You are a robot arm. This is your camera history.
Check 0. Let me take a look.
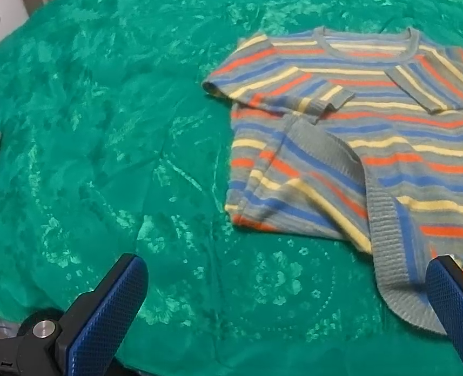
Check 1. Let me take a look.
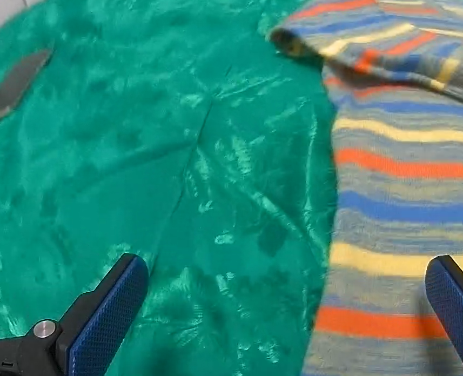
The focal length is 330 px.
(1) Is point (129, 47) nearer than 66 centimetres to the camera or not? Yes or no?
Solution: yes
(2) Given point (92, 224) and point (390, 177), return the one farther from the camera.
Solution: point (92, 224)
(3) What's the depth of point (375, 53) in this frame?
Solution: about 19.9 centimetres
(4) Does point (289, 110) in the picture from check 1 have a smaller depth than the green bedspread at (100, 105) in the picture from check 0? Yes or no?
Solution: yes
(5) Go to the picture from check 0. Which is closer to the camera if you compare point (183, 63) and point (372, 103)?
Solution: point (372, 103)
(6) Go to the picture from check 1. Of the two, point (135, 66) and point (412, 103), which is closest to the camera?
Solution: point (412, 103)
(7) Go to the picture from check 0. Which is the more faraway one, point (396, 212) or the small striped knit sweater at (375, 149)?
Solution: the small striped knit sweater at (375, 149)
